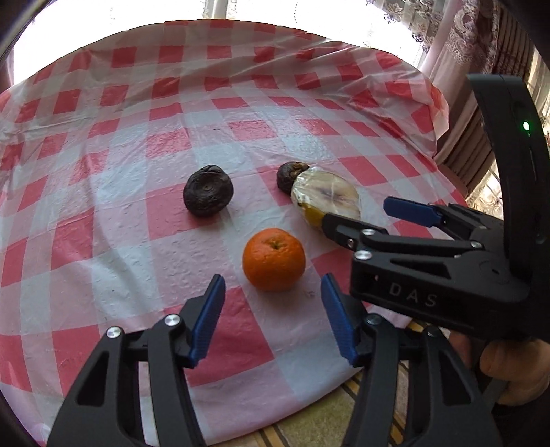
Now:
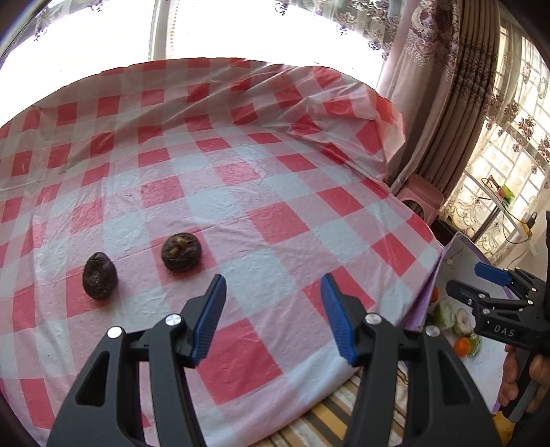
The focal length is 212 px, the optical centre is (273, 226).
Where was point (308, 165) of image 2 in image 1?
[373, 133]
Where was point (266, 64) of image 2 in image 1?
[326, 39]
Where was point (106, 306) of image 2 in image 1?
[212, 225]
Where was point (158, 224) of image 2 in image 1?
[260, 155]
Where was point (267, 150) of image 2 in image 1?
[336, 114]
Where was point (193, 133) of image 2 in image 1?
[262, 89]
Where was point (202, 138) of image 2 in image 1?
[273, 94]
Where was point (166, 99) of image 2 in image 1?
[233, 55]
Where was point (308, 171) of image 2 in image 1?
[374, 137]
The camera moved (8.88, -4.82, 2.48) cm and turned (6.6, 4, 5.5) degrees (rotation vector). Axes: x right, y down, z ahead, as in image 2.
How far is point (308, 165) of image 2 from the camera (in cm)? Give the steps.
Same point in image 1: (373, 133)
Lens distortion: too large to triangulate
Depth by eye ≈ 35.5 cm
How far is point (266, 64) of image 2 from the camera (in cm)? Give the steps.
Same point in image 1: (326, 39)
Lens distortion: too large to triangulate
Depth by eye ≈ 45.1 cm
